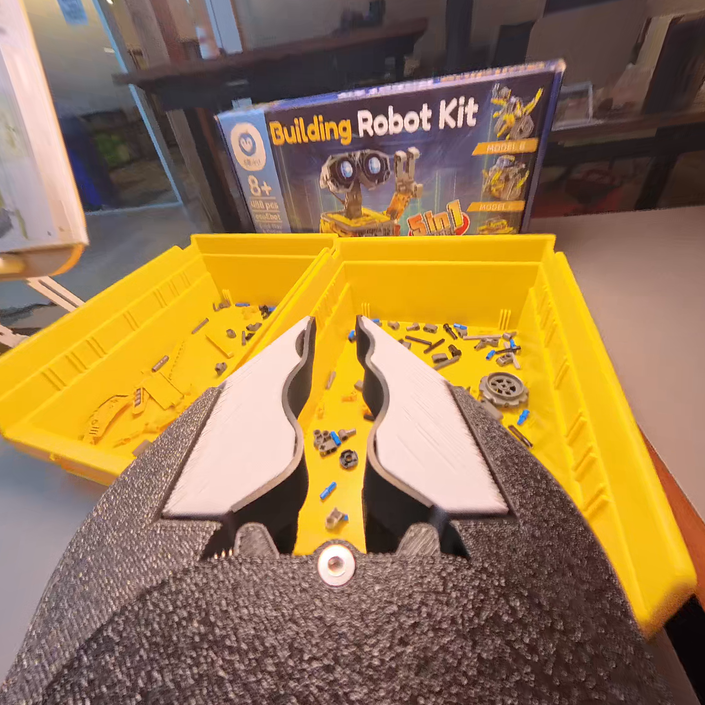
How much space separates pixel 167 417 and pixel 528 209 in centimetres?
39.0

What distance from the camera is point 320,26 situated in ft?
8.652

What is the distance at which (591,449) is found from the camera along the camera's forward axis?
0.586ft

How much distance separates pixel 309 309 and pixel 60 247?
8.24 inches

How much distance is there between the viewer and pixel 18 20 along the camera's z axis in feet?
0.711

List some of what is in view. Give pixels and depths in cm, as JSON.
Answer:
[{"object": "kit box", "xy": [394, 152], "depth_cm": 30.4}, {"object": "grey gear wheel", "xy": [502, 389], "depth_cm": 29.1}]

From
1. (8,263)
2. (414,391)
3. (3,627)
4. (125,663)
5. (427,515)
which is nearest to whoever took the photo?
(125,663)

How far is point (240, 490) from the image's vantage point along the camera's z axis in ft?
0.216

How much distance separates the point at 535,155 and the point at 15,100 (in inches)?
15.04

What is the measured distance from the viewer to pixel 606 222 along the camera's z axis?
41.1cm

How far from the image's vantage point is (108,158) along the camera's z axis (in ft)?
12.119

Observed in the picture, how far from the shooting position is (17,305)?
57.0 centimetres

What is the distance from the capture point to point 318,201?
362 mm

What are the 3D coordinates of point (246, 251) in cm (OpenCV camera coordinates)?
(-13.8, -13.1, 41.9)

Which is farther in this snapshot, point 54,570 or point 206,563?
point 54,570

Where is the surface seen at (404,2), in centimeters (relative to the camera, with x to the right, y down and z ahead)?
(17.8, -123.8, 117.0)

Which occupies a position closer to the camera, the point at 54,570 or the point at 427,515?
the point at 427,515

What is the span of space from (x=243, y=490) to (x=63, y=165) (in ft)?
1.022
